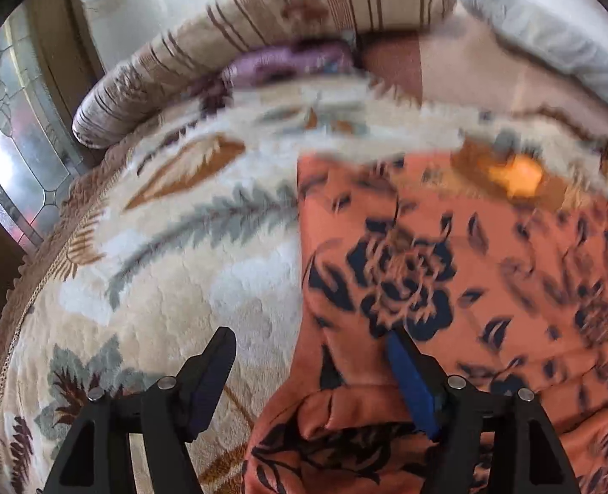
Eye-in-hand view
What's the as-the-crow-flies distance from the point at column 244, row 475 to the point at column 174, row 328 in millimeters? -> 109
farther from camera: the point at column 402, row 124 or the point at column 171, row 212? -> point at column 402, row 124
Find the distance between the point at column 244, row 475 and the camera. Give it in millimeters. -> 76
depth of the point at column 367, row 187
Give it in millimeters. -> 173
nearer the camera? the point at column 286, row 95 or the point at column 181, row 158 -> point at column 181, row 158
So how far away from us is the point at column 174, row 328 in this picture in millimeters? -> 155
